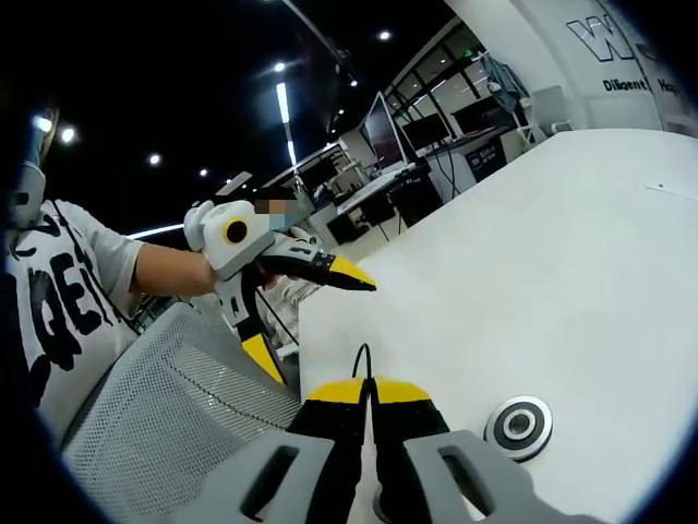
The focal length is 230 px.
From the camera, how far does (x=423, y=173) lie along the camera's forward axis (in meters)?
0.71

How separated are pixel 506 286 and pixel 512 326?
58mm

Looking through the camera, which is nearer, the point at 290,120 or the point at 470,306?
the point at 470,306

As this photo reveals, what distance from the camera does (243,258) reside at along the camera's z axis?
220 millimetres

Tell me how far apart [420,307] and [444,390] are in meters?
0.12

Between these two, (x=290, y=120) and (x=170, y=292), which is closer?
(x=170, y=292)

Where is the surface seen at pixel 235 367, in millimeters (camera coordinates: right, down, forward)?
(-160, 128, 245)

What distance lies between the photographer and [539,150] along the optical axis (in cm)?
51.7

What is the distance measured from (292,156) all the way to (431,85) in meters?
3.16

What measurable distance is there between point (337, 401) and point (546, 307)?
0.629 ft

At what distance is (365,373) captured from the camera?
8.68 inches

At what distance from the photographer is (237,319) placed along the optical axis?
7.43 inches

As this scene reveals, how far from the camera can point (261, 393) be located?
25.0 cm

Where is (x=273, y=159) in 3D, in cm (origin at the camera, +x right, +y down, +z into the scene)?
(-188.9, -233.3, 438.6)

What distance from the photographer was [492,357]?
0.15 m

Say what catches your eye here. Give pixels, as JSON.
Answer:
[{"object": "ring", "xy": [362, 358]}]

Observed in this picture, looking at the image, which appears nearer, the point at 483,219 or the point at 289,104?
the point at 483,219

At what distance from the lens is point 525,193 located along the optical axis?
0.35 meters
